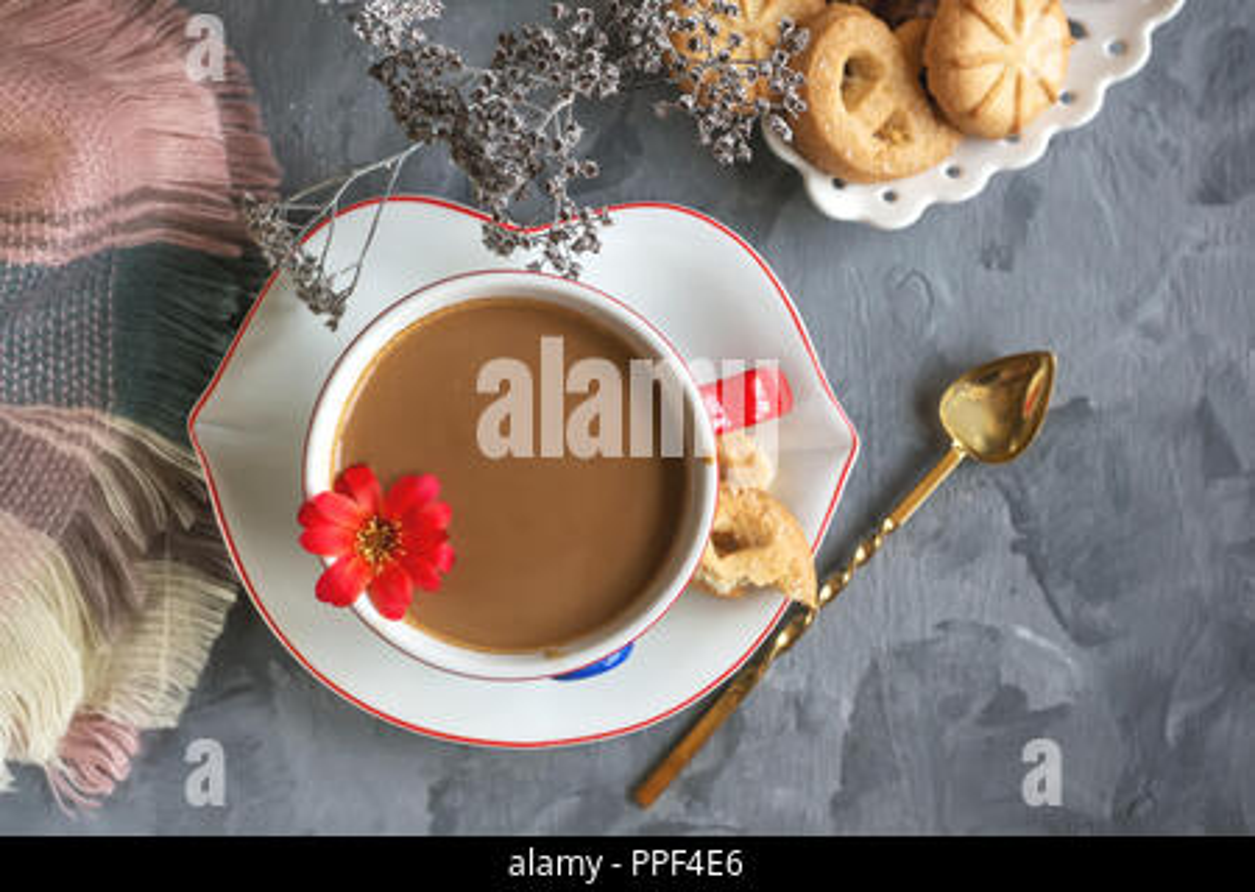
Prompt: Hey, how wide's the butter cookie near (757, 550)?
a) 71 mm
b) 33 mm
Response: b

Prompt: What's the minimum gripper opening that fits around the white plate near (430, 249)?
a) 158 mm
b) 254 mm
c) 98 mm
d) 409 mm
Response: a

Prompt: distance camera the butter cookie near (757, 550)
a) 454 mm
b) 1474 mm
c) 818 mm
Response: a

Prompt: What's the depth to the white plate near (430, 249)?
a) 987 mm
b) 450 mm
Response: b

Prompt: How far apart are the white plate near (430, 249) and the butter cookie near (757, 550) in real space, point to point?
a) 385 mm
b) 59 mm
c) 111 mm
d) 206 mm
Response: c

